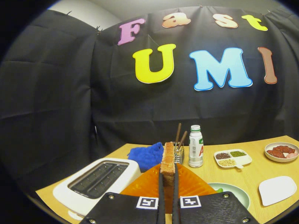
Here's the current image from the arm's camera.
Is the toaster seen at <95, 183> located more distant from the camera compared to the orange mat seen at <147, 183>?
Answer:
yes
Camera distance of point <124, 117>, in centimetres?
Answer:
92.1 cm
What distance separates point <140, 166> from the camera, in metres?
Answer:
0.465 m
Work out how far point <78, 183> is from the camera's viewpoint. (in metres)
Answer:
0.175 m
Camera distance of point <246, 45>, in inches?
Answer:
19.8 in
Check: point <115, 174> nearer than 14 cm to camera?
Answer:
no
